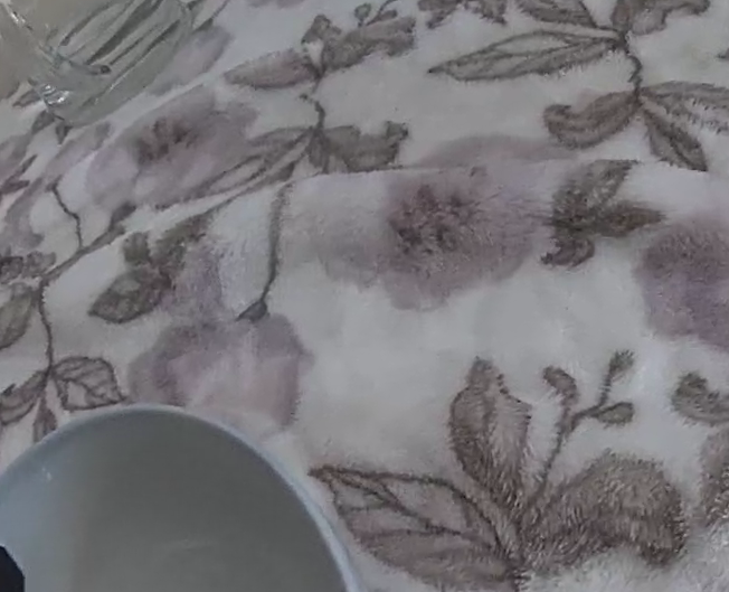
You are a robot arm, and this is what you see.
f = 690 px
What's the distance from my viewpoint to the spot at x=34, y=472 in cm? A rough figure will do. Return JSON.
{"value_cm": 13}

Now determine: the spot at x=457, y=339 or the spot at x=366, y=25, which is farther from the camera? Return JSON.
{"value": "spot at x=366, y=25"}

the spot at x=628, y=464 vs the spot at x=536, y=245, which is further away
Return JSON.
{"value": "spot at x=536, y=245"}

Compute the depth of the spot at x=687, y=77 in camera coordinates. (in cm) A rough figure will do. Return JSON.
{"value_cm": 18}

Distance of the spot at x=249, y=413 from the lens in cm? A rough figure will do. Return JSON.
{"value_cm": 18}

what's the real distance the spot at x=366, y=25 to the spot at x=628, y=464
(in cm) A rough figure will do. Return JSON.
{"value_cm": 20}

